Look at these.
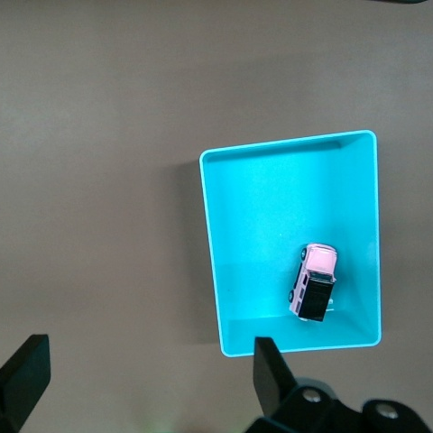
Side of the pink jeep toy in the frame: right.
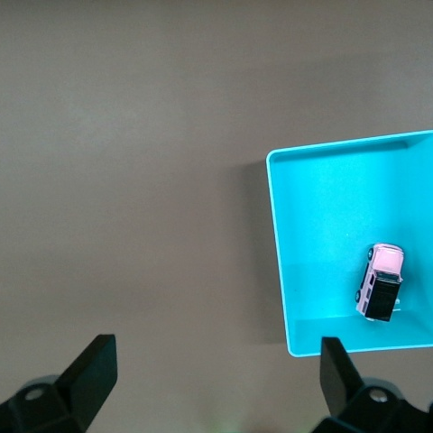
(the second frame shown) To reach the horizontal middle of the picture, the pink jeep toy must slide left.
